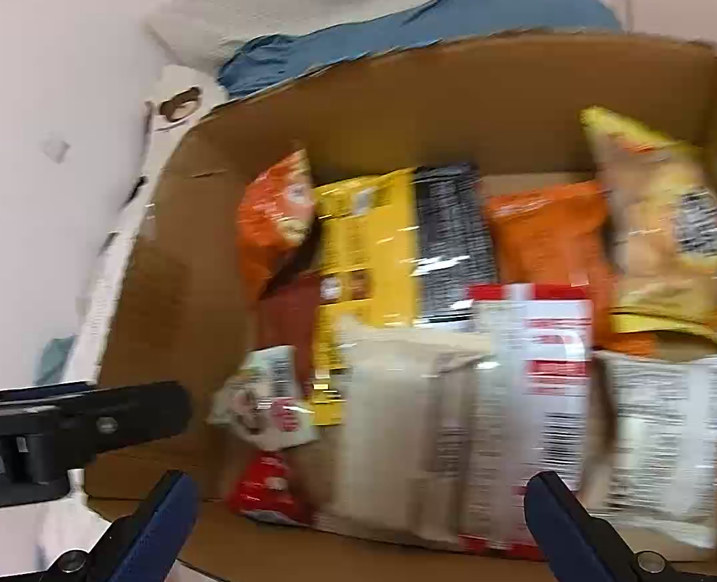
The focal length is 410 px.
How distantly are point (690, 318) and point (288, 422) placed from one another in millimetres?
225

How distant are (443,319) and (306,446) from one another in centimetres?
10.7

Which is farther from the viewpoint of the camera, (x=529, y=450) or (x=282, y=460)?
(x=282, y=460)

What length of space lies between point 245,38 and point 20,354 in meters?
1.307

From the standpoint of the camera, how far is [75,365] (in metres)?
0.414

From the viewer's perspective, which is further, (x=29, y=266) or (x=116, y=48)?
(x=116, y=48)

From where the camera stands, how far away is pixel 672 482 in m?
0.124

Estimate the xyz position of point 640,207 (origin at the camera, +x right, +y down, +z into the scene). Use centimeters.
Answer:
(13.9, -4.8, 16.7)

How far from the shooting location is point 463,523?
0.167 metres

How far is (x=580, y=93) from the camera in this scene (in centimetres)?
17.3

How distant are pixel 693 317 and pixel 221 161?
0.949 feet

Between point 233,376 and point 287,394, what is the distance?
0.049m

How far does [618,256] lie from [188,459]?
0.890 feet

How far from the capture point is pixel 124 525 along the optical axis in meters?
0.071

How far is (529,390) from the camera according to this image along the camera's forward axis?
17.2 centimetres

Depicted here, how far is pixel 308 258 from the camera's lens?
25.7 centimetres

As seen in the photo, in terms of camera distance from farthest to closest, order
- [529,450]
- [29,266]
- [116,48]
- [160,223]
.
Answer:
1. [116,48]
2. [29,266]
3. [160,223]
4. [529,450]

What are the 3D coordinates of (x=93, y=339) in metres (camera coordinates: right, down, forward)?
(-0.310, 0.045, 0.406)

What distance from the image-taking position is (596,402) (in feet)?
0.543

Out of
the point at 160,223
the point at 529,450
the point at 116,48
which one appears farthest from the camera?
the point at 116,48

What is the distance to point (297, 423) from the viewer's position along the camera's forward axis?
0.225 m

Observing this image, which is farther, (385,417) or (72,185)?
(72,185)

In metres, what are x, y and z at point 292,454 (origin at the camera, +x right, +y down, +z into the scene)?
(-0.040, 0.095, 0.226)
